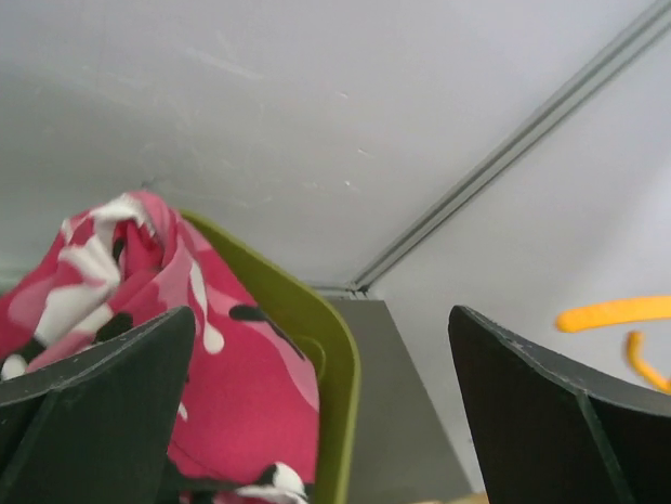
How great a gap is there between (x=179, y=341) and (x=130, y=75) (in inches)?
13.24

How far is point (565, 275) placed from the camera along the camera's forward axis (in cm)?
60.7

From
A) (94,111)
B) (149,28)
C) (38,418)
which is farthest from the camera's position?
(94,111)

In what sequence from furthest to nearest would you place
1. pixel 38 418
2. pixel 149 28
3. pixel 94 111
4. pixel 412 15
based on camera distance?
pixel 412 15 → pixel 94 111 → pixel 149 28 → pixel 38 418

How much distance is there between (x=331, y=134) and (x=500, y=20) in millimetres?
226

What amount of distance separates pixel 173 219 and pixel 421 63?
333mm

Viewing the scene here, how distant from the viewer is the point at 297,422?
0.306 meters

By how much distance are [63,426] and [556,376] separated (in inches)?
3.72

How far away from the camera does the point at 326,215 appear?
2.149 ft

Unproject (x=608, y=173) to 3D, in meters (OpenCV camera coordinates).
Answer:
(0.373, -0.106, 0.578)

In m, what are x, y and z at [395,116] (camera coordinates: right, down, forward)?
(0.076, -0.171, 0.537)

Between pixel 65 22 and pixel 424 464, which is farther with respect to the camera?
pixel 424 464

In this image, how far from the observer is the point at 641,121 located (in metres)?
0.554

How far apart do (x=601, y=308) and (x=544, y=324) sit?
1.507ft

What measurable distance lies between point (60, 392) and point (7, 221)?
48.9 centimetres

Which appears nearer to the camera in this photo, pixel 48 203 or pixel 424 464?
pixel 48 203

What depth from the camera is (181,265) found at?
0.962 feet

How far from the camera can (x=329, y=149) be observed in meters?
0.542

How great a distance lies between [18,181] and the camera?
1.376 ft

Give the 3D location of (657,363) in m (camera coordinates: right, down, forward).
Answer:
(0.398, 0.138, 0.519)

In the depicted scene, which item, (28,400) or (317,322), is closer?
(28,400)

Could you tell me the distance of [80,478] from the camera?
0.079m

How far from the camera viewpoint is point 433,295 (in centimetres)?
76.4
